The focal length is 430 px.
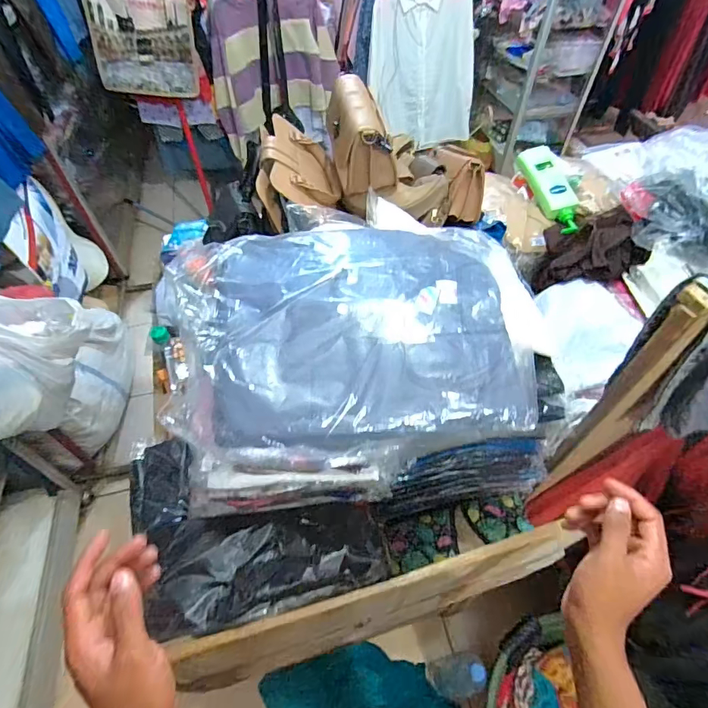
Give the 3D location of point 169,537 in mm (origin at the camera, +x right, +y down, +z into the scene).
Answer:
(-259, 258, 599)

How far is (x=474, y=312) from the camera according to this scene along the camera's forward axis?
50.6 cm

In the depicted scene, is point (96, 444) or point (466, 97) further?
point (466, 97)

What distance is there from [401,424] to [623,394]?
15.32 inches

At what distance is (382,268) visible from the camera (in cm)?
53.1

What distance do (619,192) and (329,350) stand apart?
813 millimetres

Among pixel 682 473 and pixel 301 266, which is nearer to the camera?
pixel 301 266

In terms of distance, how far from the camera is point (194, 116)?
83.84 inches

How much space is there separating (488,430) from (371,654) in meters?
1.077

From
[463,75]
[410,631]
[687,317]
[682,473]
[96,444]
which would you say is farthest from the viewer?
[463,75]

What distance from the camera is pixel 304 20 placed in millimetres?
1918

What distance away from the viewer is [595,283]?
0.874 m

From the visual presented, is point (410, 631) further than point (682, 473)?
Yes

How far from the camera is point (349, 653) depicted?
1.206 metres

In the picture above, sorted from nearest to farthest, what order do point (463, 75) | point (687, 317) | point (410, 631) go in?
point (687, 317), point (410, 631), point (463, 75)

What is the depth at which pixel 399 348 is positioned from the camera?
0.479m

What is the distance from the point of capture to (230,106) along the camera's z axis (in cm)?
207.8

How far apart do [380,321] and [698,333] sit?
38.7 cm

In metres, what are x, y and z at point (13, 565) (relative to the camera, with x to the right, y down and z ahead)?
(-0.965, 0.598, 1.210)

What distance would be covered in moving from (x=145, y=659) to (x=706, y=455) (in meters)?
0.870

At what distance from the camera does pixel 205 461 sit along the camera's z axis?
559 millimetres

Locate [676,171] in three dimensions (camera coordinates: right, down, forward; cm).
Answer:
(61.2, -34.6, 81.0)

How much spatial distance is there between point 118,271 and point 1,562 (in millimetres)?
1409
